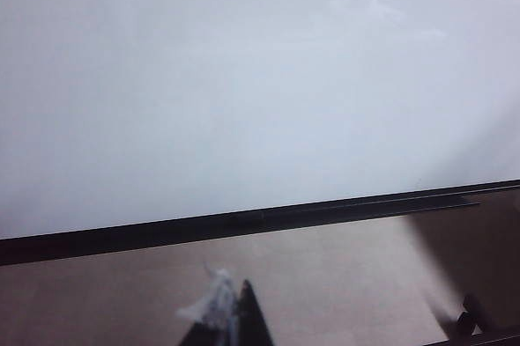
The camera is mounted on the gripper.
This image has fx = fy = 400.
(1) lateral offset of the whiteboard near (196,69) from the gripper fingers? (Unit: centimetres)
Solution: Left: 6.7 centimetres
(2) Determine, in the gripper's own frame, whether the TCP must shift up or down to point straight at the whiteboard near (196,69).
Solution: Down
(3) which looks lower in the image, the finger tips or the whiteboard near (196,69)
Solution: The finger tips
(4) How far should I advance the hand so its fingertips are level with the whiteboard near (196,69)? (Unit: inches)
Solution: About 11.8 inches
